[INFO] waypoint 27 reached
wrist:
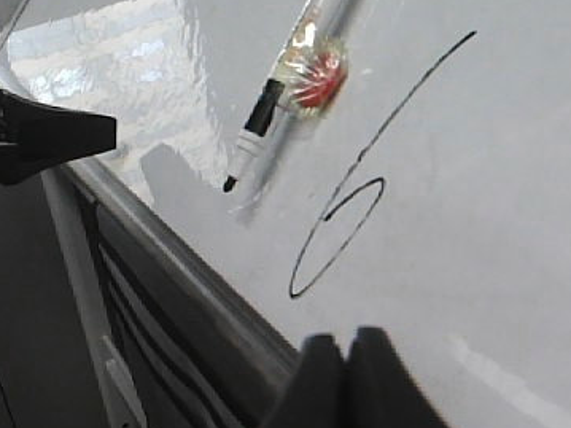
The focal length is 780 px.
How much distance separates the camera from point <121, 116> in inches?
It's roughly 23.1 inches from the lens.

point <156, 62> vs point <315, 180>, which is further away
Point <156, 62>, it's more distant.

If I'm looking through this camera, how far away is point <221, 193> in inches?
About 17.0 inches from the camera.

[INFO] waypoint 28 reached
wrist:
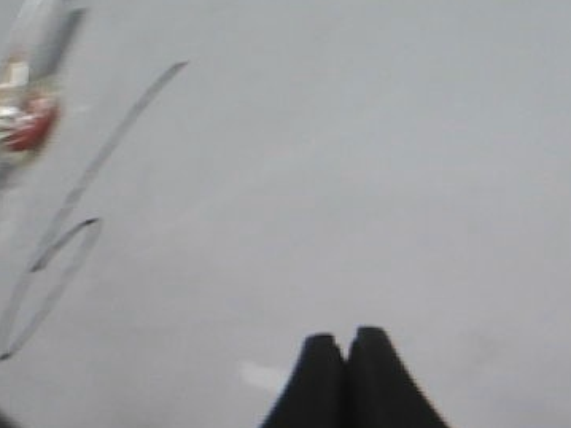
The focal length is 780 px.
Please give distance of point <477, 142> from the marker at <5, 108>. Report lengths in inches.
Straight line: 9.1 inches.

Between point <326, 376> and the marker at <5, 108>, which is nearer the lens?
Looks like point <326, 376>.

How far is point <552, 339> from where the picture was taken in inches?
8.2 inches, roughly.

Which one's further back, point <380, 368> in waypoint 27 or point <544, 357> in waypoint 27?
The more distant is point <544, 357> in waypoint 27.

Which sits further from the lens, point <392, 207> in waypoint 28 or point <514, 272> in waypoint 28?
The more distant is point <392, 207> in waypoint 28.

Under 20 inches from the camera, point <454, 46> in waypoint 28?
yes

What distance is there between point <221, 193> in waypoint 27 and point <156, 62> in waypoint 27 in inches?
roughly 7.3 inches

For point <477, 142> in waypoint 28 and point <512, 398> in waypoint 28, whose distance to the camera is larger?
The more distant is point <477, 142> in waypoint 28.

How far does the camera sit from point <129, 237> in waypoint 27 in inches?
Around 19.3 inches.

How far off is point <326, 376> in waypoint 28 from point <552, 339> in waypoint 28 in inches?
About 5.1 inches apart.

